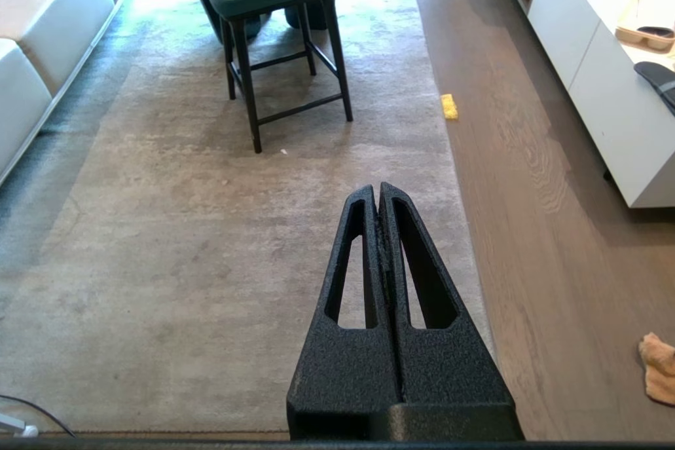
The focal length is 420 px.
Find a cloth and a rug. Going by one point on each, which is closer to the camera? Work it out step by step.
Cloth: pixel (661, 369), depth ≈ 106.1 cm
Rug: pixel (196, 253), depth ≈ 137.6 cm
Depths: 106.1 < 137.6
Answer: cloth
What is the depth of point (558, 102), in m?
1.769
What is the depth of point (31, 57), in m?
1.545
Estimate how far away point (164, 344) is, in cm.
119.3
